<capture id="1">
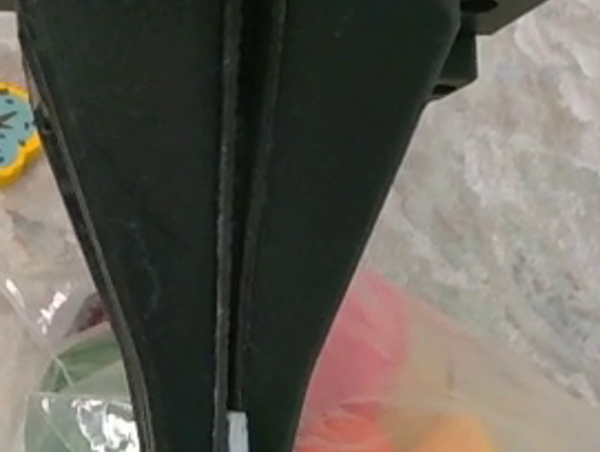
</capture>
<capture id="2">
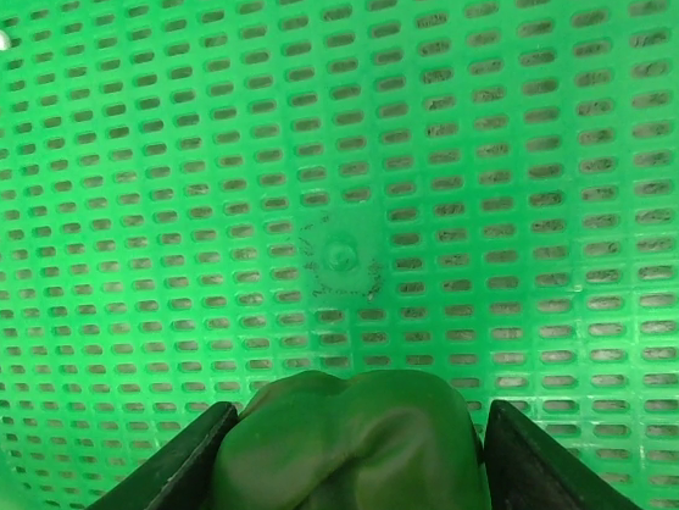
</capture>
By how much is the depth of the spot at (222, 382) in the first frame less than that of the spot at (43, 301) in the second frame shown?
65 millimetres.
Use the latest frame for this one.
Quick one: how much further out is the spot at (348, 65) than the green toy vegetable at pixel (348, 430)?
47 millimetres.
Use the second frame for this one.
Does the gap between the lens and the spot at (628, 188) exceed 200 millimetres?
Nope.
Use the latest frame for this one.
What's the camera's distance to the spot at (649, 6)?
103 millimetres.
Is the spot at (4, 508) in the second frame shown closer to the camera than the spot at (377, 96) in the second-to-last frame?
Nope.
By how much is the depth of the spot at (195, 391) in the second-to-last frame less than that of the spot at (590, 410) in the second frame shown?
25 millimetres.
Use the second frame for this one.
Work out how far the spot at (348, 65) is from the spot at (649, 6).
70 millimetres.
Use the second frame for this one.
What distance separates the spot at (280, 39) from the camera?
126 millimetres.
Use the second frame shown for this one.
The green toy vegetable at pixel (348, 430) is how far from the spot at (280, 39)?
100 millimetres.
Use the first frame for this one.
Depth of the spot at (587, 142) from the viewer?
552 millimetres.
